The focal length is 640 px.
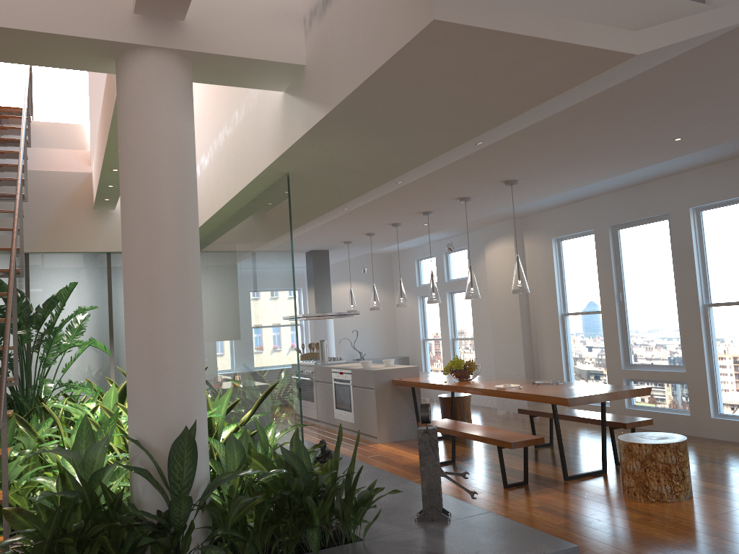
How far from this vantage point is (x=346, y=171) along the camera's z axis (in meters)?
3.83

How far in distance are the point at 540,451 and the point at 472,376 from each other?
3.23 feet

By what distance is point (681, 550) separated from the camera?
11.5 ft

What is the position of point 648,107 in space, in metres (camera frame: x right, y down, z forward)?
(1.66, -1.01, 3.81)

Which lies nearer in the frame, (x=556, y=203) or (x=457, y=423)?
(x=457, y=423)

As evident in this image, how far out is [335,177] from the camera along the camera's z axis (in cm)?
396

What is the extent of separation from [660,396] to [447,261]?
14.8 feet

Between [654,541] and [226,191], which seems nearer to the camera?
[654,541]

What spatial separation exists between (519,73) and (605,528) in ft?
9.51

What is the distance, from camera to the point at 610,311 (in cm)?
754

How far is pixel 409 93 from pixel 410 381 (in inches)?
191

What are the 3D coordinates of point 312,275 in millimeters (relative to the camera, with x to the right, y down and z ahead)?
(-857, -27, 9556)

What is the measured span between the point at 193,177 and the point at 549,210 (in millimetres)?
6431

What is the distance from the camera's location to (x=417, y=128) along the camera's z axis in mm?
3086

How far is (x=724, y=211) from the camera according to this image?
6331 mm

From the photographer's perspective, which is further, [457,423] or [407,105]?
[457,423]

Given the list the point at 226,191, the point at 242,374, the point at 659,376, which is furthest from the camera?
the point at 659,376

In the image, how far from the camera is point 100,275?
6.60 m

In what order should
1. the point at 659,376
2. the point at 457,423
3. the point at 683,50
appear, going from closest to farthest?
the point at 683,50 → the point at 457,423 → the point at 659,376

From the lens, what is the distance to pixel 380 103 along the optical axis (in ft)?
8.87

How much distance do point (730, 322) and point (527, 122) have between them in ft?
13.0

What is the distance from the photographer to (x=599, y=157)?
497 centimetres

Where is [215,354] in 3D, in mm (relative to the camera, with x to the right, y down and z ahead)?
(-1368, 689, 5684)
